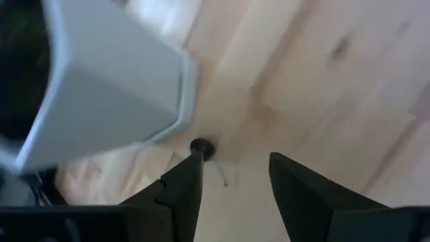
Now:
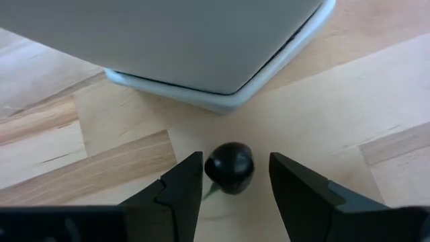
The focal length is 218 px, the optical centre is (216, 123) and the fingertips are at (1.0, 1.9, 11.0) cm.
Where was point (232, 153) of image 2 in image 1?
[198, 143]
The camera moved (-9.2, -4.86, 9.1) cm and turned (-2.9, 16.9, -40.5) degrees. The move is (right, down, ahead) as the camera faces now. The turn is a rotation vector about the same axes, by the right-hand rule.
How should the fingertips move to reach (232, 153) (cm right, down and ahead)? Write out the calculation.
Match in image 1: (198, 143)
Lens distortion: small
Without the rotation = (198, 143) rotated by (2.9, -16.9, 40.5) degrees = (129, 93)
Shift in x = 129 - 232 = -103 px
Pixels from centre = 129 - 216 = -87 px
Depth = (focal length * move right - pixels from centre * move ahead) / shift = (218 * (-9.2) - (-87) * 9.1) / (-103) = (-2005.6 - (-791.7)) / (-103) = -1213.9 / (-103) = 11.8 cm
Right of the camera = (x - centre x) * depth / focal length = (232 - 216) * 11.8 / 218 = 0.9 cm
Down from the camera = (y - centre y) * depth / focal length = (153 - 123) * 11.8 / 218 = 1.6 cm
From the fingertips = (right, down, depth) - fingertips = (0.9, 1.6, 11.8) - (1.0, 1.9, 11.0) = (-0.1, -0.3, 0.8) cm
Between the fingers? maybe
